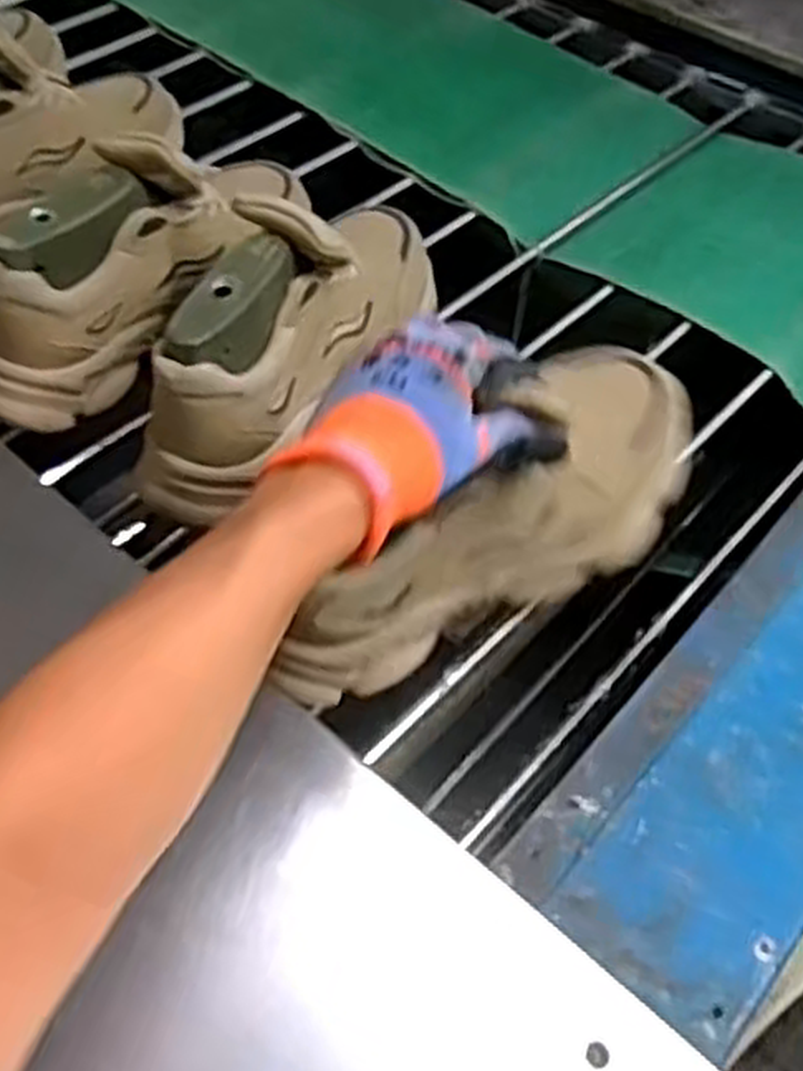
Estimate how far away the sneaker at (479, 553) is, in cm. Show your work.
Edges: (654, 362), (318, 712)
Actual size across the line of sight ≈ 27.2 cm
Size in pixels = sqrt((654 - 318)^2 + (712 - 362)^2) = 485 px
Focal length ≈ 1060 px
Depth = focal length * actual size / size in pixels = 1060 * 27.2 / 485 = 59.4 cm
